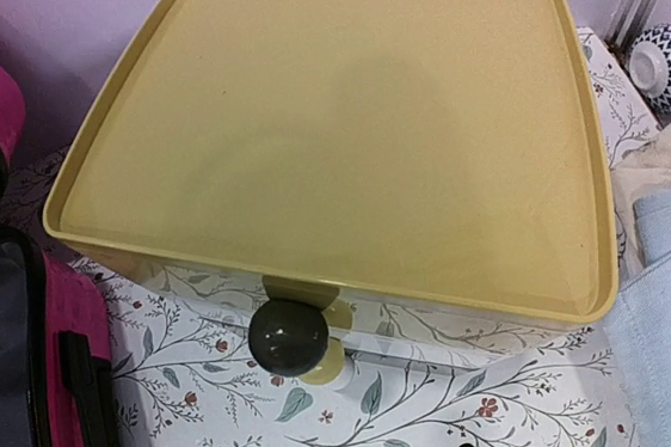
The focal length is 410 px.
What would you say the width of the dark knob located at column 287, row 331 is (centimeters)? About 2.7 cm across.
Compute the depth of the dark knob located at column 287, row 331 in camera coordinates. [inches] Approximately 5.2 in.
